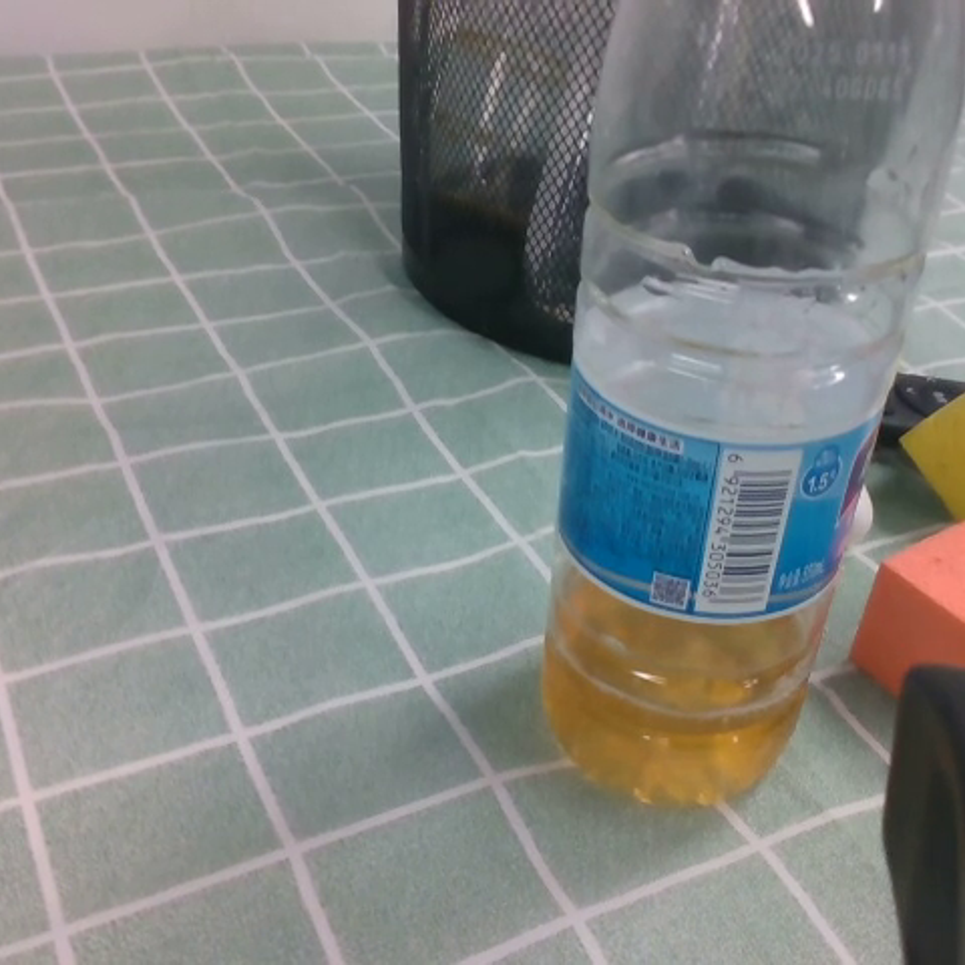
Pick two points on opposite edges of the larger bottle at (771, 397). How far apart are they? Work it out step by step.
Real size ≈ 5.7 cm
Edges: (573, 380), (882, 407)
Size in pixels = √((882 − 573)² + (407 − 380)²) = 310 px
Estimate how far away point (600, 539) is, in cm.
23.9
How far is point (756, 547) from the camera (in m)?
0.229
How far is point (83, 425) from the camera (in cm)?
38.1
